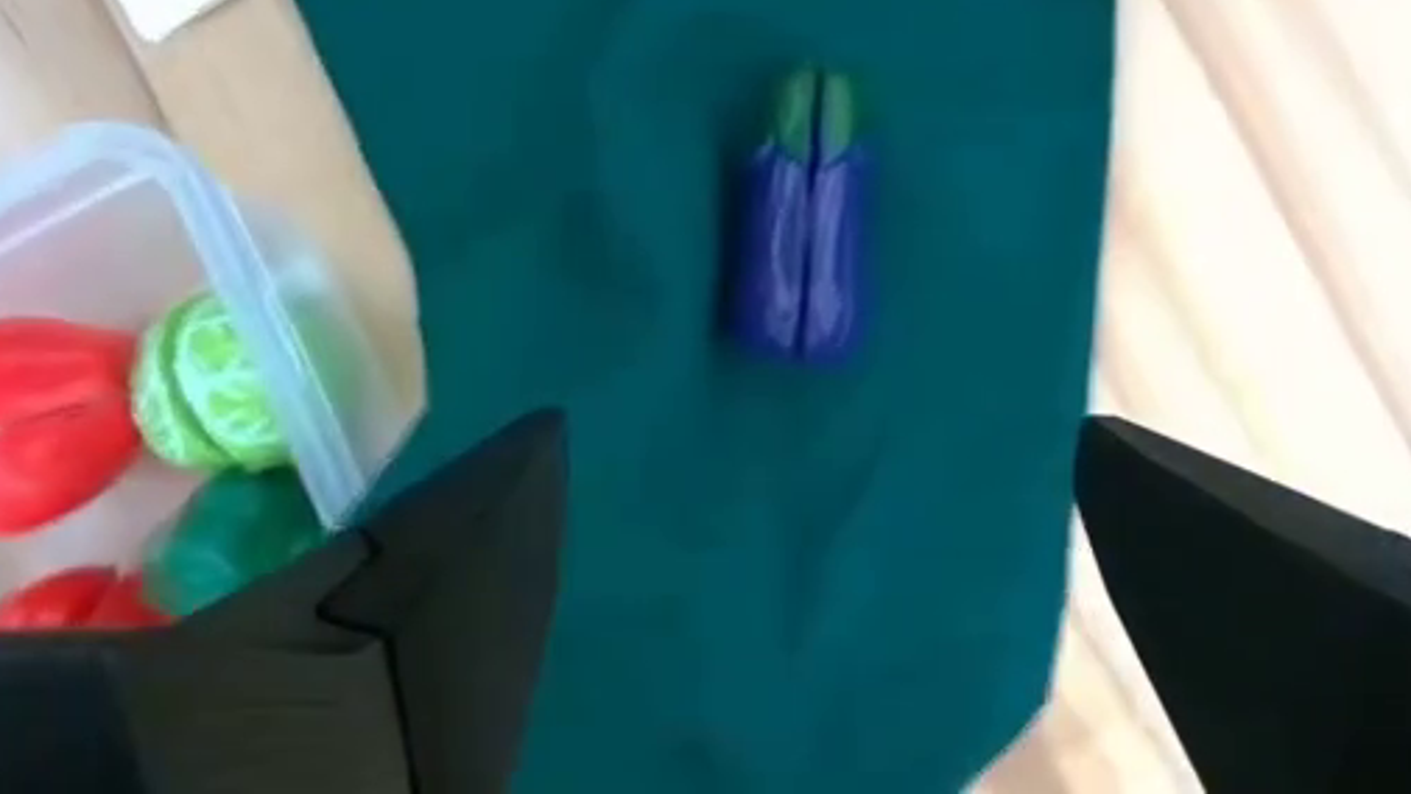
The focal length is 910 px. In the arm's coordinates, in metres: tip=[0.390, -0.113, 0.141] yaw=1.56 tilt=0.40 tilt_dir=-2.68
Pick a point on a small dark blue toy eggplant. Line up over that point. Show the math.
Small dark blue toy eggplant: at (800, 244)
Going straight down, the gripper lands at: (863, 367)
Error right in the image ≈ -0.013 m
Error up in the image ≈ 0.031 m
Image right, in the arm's axes = (cos(yaw), sin(yaw)) = (cos(1.56), sin(1.56)) = (0.011, 1.000)
Image up, in the arm's axes = (-sin(yaw), cos(yaw)) = (-1.000, 0.011)
Move = error right × image right + error up × image up = -0.013 × (0.011, 1.000) + 0.031 × (-1.000, 0.011) = (-0.031, -0.013) m
Target = tip + move = (0.390, -0.113) + (-0.031, -0.013) = (0.359, -0.126) m
Distance to move = √((-0.031)² + (-0.013)²) = 0.034 m
Lined up to begin with (within 0.02 m)? 0.034 ≥ 0.02, so no
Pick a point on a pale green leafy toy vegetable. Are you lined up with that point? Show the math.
Pale green leafy toy vegetable: at (216, 381)
Going straight down, the gripper lands at: (863, 367)
Error right in the image ≈ -0.158 m
Error up in the image ≈ -0.002 m
Image right, in the arm's axes = (cos(yaw), sin(yaw)) = (cos(1.56), sin(1.56)) = (0.011, 1.000)
Image up, in the arm's axes = (-sin(yaw), cos(yaw)) = (-1.000, 0.011)
Move = error right × image right + error up × image up = -0.158 × (0.011, 1.000) + (-0.002) × (-1.000, 0.011) = (0.000, -0.158) m
Target = tip + move = (0.390, -0.113) + (0.000, -0.158) = (0.390, -0.271) m
Distance to move = √(0.000² + (-0.158)²) = 0.158 m
Lined up (within 0.02 m)? 0.158 ≥ 0.02, so no
